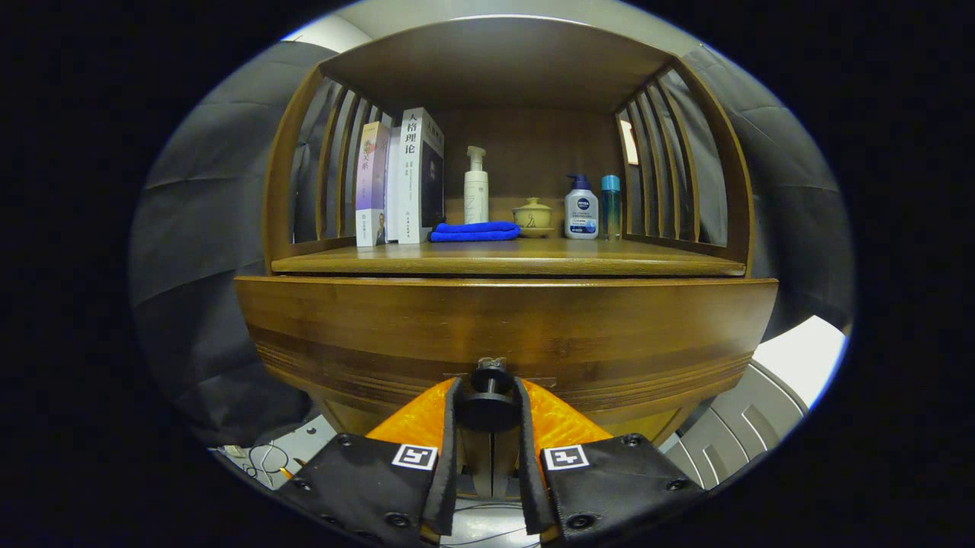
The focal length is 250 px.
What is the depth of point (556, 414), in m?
0.098
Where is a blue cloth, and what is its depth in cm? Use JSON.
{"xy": [482, 230], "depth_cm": 36.4}
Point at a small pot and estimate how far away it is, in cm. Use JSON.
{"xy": [533, 215], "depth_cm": 41.1}
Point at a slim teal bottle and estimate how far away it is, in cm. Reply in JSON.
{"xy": [611, 204], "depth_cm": 39.5}
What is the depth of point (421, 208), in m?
0.350
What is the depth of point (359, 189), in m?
0.308
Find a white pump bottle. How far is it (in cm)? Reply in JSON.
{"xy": [475, 177], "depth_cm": 39.1}
